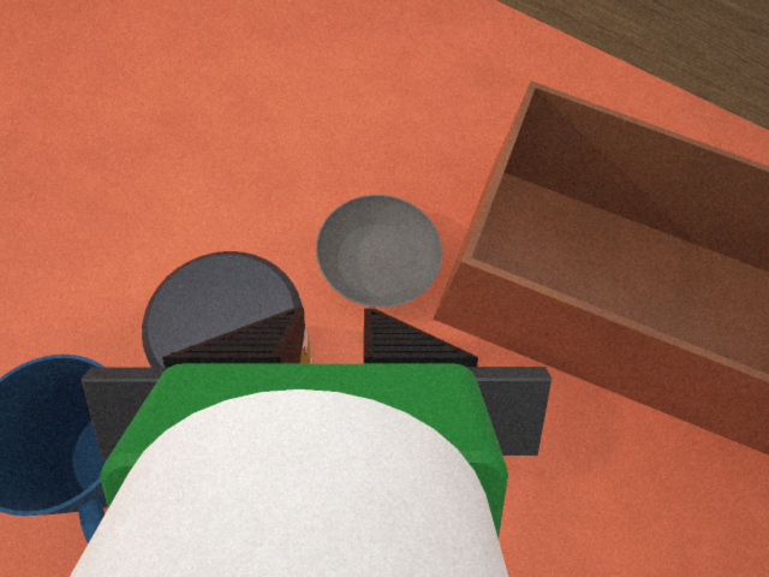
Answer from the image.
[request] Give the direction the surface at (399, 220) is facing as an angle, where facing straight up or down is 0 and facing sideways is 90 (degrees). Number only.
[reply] 44
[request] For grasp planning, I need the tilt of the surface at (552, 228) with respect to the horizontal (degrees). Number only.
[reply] 0
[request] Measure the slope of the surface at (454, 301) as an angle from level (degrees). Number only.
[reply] 90
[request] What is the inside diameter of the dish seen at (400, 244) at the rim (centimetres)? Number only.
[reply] 8.6
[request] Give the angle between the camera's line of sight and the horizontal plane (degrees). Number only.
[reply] 66
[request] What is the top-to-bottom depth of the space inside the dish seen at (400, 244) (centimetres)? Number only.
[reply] 1.7
